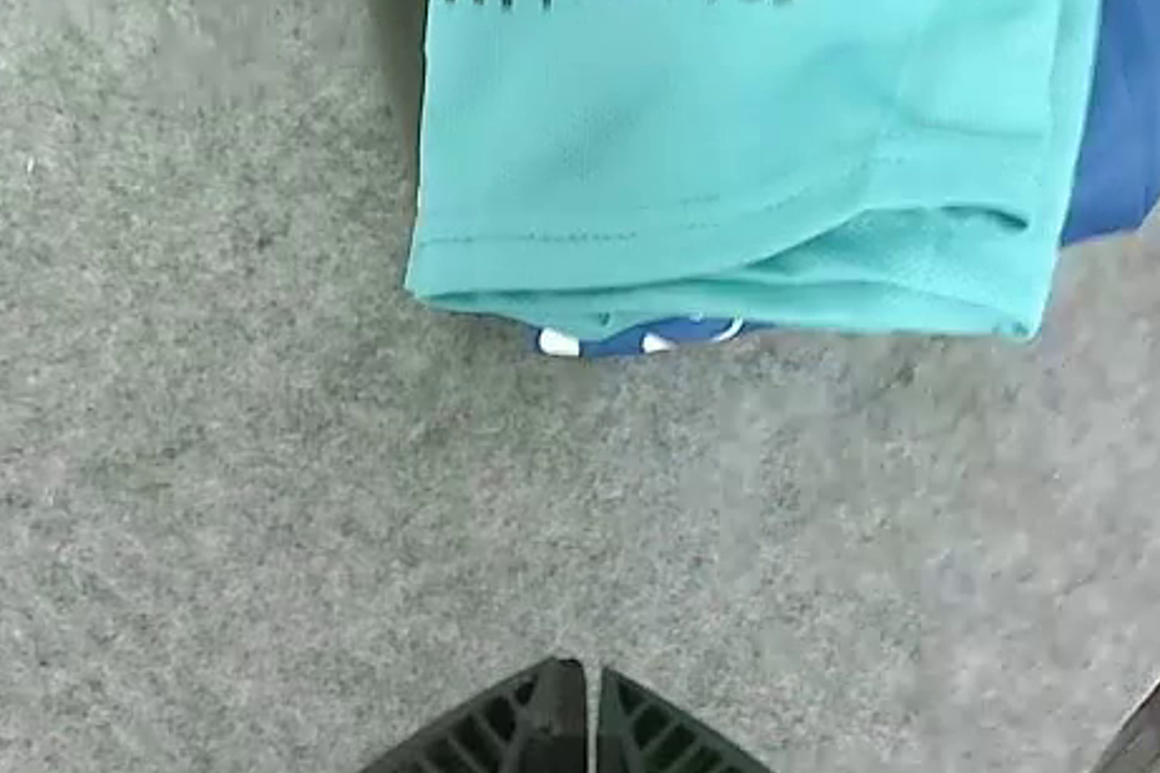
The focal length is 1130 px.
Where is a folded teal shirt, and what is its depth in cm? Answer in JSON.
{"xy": [763, 132], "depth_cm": 22.9}
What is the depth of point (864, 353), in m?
0.29
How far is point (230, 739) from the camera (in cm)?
26.9
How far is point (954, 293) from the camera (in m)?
0.22
